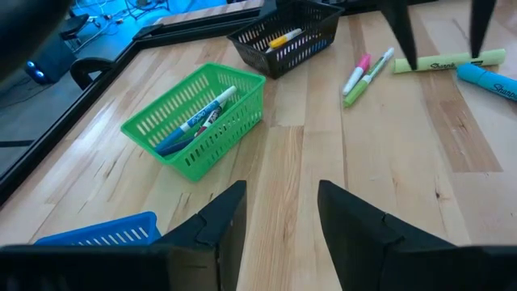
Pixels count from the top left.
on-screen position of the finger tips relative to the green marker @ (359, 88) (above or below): below
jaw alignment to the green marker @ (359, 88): 0.114 m to the right and 0.014 m up
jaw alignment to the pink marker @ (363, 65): 0.130 m to the right and 0.041 m up
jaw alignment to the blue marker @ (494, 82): 0.240 m to the right and 0.027 m up
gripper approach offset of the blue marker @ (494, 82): 0.189 m
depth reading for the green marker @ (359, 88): 0.327 m
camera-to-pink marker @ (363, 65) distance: 0.355 m
